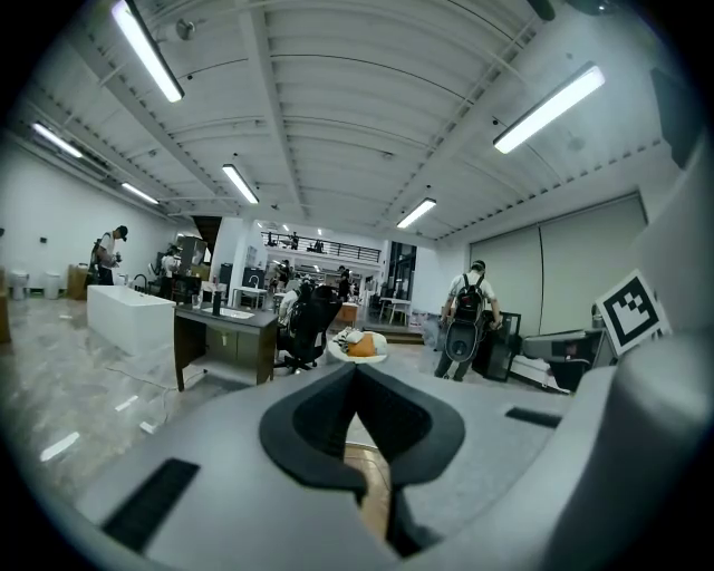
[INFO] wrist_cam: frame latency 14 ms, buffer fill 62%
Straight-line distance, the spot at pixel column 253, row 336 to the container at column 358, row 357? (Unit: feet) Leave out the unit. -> 4.2
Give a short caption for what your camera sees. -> People working in a large, bright indoor space
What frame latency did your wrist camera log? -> The logged frame latency was 14 ms.
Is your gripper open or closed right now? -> Closed, with the fingertips together
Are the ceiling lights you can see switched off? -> No, the ceiling lights are on.
